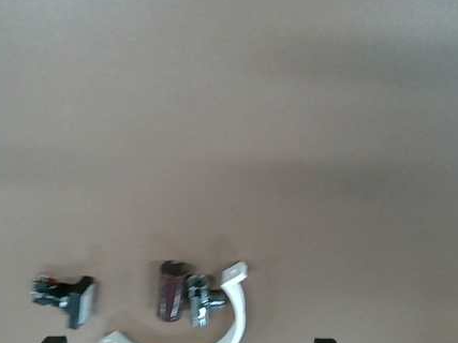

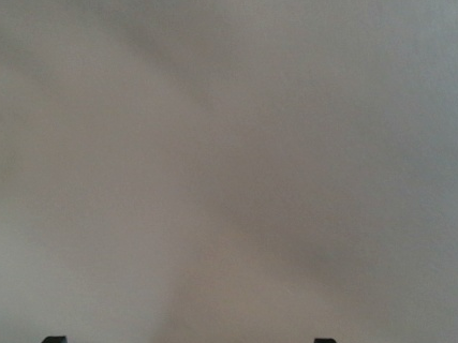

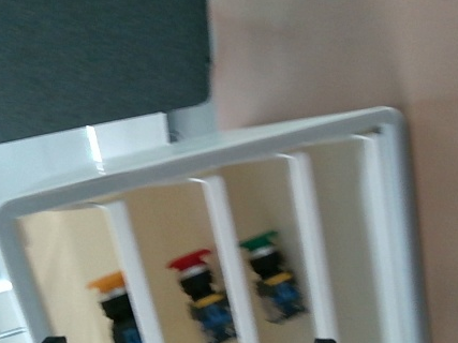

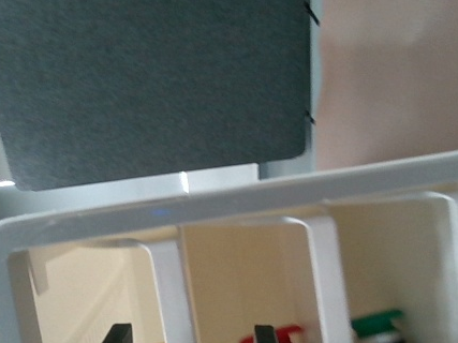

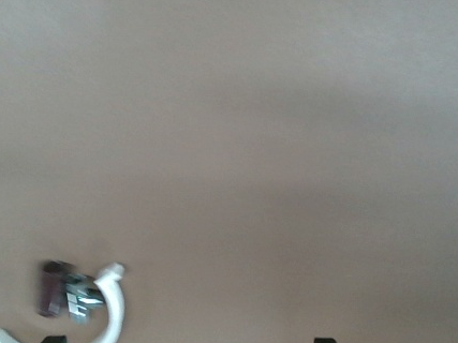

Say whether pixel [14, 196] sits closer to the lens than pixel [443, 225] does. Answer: yes
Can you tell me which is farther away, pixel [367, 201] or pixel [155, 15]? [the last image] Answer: pixel [367, 201]
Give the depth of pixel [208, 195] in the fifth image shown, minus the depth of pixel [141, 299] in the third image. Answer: 210mm
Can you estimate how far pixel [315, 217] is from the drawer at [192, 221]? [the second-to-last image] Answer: 52mm
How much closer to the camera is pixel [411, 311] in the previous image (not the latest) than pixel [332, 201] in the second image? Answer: 63mm
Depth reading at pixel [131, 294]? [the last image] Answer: 496mm
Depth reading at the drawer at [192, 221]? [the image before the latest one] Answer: 160mm
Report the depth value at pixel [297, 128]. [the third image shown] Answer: 295mm
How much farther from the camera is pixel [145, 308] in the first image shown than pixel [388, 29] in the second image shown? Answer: 218mm
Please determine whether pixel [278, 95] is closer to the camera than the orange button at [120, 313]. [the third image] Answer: no
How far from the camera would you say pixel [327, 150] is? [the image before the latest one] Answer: 593mm
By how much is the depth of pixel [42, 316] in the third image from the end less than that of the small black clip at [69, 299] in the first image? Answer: 182mm
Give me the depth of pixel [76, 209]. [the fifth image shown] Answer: 458mm
